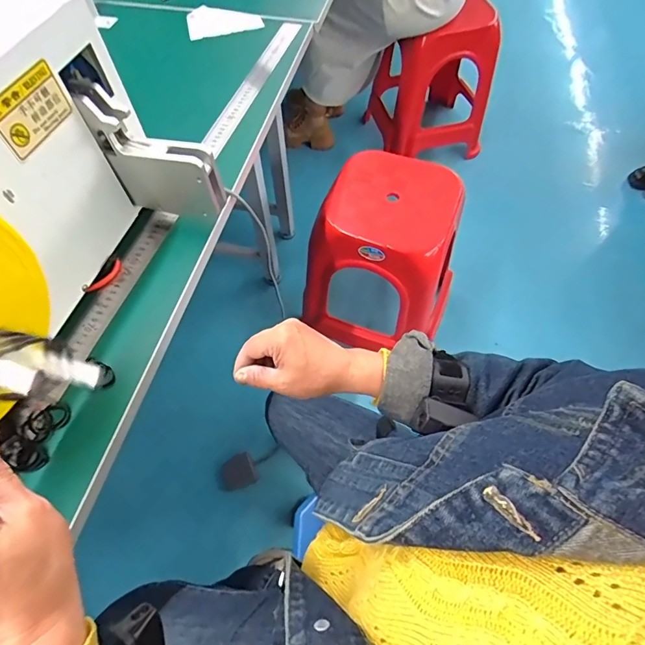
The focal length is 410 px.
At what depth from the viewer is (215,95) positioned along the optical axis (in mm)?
960

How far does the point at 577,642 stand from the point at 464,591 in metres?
0.049

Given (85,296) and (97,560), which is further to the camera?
(97,560)

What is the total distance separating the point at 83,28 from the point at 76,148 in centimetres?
11.0

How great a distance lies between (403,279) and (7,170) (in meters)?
0.744

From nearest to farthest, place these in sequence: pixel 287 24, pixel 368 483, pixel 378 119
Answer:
pixel 368 483, pixel 287 24, pixel 378 119

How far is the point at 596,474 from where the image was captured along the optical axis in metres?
0.184

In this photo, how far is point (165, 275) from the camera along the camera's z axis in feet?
1.786

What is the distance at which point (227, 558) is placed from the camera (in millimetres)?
1020

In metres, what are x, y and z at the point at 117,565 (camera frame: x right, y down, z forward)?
(-0.460, 0.544, 0.917)

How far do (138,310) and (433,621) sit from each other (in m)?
0.470

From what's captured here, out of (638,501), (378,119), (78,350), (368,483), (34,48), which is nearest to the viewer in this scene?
(638,501)

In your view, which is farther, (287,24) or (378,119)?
(378,119)

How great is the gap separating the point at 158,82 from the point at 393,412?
97.1 cm

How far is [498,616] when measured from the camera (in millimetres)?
175

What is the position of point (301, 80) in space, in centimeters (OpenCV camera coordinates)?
(-8.3, -94.8, 160.4)

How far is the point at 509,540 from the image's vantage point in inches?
6.93

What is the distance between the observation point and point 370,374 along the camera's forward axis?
37.7 cm

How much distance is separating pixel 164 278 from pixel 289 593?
1.362 ft

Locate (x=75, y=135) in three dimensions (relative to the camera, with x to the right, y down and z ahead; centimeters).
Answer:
(-25.4, -19.2, 42.1)

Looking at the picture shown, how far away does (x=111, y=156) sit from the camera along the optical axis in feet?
1.525

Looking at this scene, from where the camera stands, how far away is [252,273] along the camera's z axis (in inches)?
53.53

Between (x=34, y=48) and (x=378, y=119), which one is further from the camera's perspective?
(x=378, y=119)
